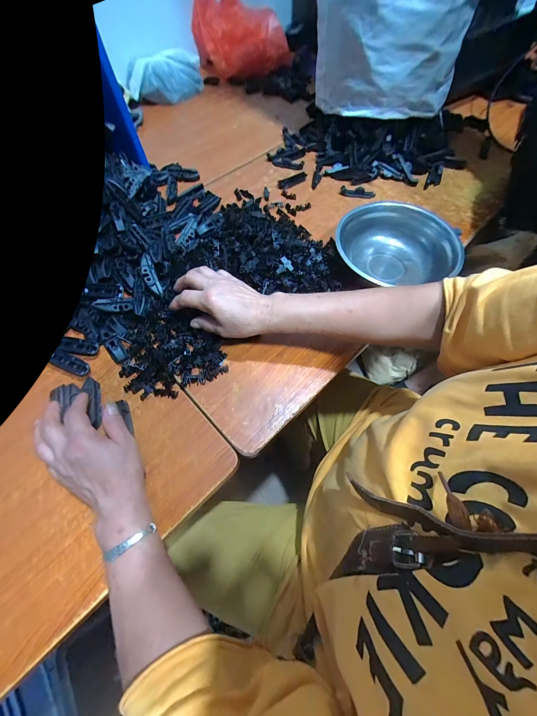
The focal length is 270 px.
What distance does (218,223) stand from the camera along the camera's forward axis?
0.516 metres

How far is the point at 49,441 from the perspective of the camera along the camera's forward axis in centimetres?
31.3

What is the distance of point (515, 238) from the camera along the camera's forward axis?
0.543 meters

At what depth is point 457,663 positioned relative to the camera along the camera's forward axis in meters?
0.133

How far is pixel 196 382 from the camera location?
0.402 meters

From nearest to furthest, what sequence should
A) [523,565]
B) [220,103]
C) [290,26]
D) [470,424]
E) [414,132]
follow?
[523,565] → [470,424] → [414,132] → [220,103] → [290,26]

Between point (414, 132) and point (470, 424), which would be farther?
point (414, 132)

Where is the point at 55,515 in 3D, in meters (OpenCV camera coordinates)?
(-0.260, 0.192, 0.331)

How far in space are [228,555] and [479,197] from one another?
0.858m

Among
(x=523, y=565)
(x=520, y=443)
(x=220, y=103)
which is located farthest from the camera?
(x=220, y=103)

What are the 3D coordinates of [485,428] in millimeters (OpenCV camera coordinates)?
(161, 53, 201)

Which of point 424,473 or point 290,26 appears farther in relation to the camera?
point 290,26

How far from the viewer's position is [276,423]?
37.5 centimetres

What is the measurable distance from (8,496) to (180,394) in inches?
9.55

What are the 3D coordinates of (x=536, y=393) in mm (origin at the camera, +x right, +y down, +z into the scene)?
(183, 24, 184)

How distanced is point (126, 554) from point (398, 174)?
0.843 meters

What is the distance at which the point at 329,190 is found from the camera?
616 mm

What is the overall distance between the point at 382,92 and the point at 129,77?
0.714 m

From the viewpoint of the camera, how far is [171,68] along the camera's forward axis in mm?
773

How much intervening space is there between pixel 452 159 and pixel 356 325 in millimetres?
658

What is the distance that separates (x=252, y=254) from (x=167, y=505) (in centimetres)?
40.2

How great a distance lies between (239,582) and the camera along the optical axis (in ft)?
1.194

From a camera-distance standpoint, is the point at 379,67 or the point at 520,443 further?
the point at 379,67
